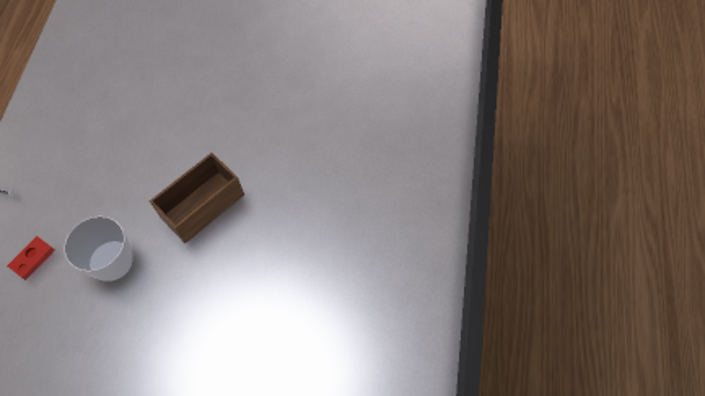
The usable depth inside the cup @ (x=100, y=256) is 73 mm.
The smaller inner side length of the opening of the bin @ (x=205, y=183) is 61 mm.
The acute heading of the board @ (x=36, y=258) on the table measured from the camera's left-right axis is 54 deg.
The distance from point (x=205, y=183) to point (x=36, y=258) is 296 mm.
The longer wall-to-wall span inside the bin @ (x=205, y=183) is 122 mm.
